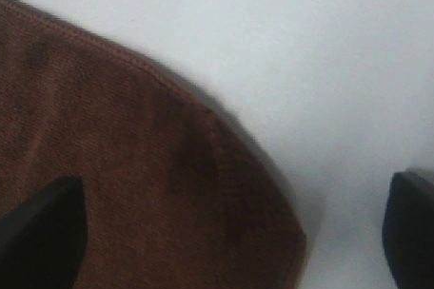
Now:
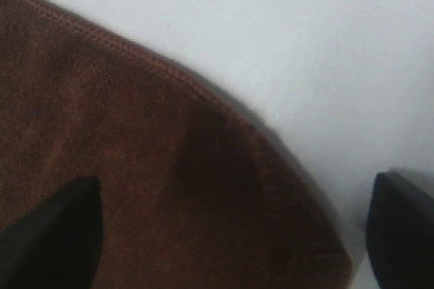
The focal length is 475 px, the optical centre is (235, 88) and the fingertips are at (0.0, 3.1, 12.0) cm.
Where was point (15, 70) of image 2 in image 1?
out of view
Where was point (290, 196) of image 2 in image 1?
[244, 173]
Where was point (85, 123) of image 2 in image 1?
[61, 115]
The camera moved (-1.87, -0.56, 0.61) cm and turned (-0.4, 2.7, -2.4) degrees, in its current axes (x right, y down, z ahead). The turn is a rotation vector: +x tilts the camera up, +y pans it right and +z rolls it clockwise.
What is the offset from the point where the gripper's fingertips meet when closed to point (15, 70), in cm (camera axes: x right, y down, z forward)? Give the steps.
In image 1: out of view, so can't triangulate
Depth ≈ 16.0 cm
Right of the camera = (x - centre x) · depth / focal length = (15 - 235) · 16.0 / 475 = -7.4 cm
Down from the camera = (y - centre y) · depth / focal length = (70 - 88) · 16.0 / 475 = -0.6 cm
Offset = (right, down, depth) - fingertips = (-7.4, -0.6, 16.0) - (0.0, 3.1, 12.0) = (-7.4, -3.7, 4.0) cm
Between the fingers? no
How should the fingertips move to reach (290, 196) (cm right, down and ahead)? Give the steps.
In image 1: (244, 173)
Lens distortion: small
Without the rotation = (244, 173) rotated by (0.4, -2.7, 2.4) degrees = (218, 169)
Shift in x = 218 - 290 = -72 px
Pixels from centre = 218 - 235 = -17 px
Depth = (focal length · move right - pixels from centre · move ahead) / shift = (475 · (-1.87) - (-17) · 0.61) / (-72) = (-888.25 - (-10.37)) / (-72) = -877.88 / (-72) = 12.2 cm
Right of the camera = (x - centre x) · depth / focal length = (290 - 235) · 12.2 / 475 = 1.4 cm
Down from the camera = (y - centre y) · depth / focal length = (196 - 88) · 12.2 / 475 = 2.8 cm
Offset = (right, down, depth) - fingertips = (1.4, 2.8, 12.2) - (0.0, 3.1, 12.0) = (1.4, -0.3, 0.2) cm
Between the fingers? yes
